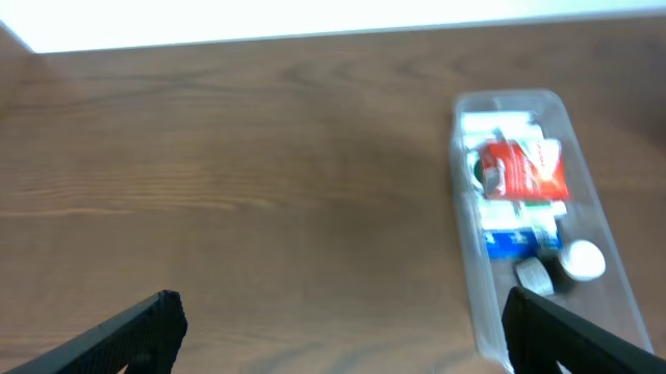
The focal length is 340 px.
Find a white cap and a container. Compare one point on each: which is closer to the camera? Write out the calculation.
White cap: pixel (581, 258), depth ≈ 31.7 cm
Container: pixel (599, 300), depth ≈ 40.5 cm
Depths: 31.7 < 40.5
Closer: white cap
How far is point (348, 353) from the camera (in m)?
0.400
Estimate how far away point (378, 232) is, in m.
0.462
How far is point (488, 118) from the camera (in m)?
0.457
